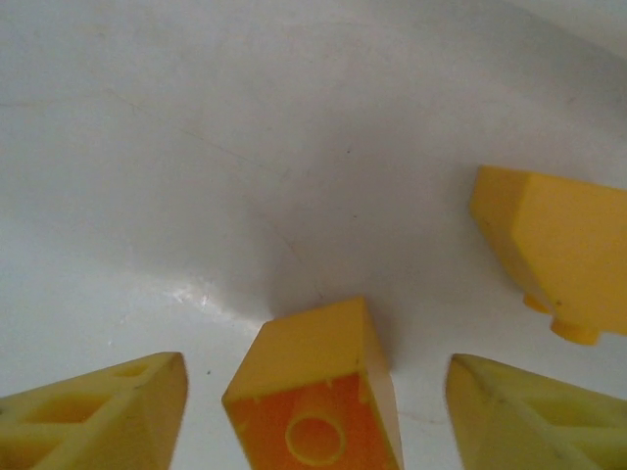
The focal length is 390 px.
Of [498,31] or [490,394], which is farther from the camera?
[498,31]

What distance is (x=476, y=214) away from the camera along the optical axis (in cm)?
10.1

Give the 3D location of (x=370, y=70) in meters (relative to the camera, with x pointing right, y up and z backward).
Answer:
(0.016, 0.044, -0.102)

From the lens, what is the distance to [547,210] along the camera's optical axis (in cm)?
7.5

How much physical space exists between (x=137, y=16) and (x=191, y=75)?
2.2 cm

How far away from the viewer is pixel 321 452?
8.4 centimetres

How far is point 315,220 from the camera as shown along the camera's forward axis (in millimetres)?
113

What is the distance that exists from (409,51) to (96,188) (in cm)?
10.0

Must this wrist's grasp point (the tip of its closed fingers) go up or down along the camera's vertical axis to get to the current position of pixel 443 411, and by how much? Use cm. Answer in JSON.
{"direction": "down", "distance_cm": 2.2}

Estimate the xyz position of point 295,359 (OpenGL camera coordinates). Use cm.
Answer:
(-0.4, -2.8, -8.8)

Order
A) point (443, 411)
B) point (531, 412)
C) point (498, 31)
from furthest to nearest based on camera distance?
1. point (443, 411)
2. point (498, 31)
3. point (531, 412)

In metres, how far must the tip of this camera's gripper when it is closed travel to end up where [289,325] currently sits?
0.02

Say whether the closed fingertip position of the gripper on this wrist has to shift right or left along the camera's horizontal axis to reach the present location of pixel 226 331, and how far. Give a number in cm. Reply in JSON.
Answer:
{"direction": "left", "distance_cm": 2.9}

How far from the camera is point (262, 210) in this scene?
4.50 inches

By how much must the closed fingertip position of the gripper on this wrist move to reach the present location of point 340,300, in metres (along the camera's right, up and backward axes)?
(0.007, 0.014, -0.023)

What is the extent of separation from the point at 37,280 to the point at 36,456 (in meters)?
0.09

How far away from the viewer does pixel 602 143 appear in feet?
0.33

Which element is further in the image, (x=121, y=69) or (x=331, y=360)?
(x=121, y=69)

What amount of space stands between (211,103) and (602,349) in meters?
0.13

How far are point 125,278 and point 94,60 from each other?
67 mm

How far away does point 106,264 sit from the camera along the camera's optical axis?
12.5 centimetres

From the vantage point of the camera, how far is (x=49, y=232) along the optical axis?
12.5 cm

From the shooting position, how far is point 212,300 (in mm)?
123

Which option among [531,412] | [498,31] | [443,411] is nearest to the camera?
[531,412]

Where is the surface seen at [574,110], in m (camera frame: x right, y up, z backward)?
(0.068, 0.032, -0.098)

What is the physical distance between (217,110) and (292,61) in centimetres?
2.5
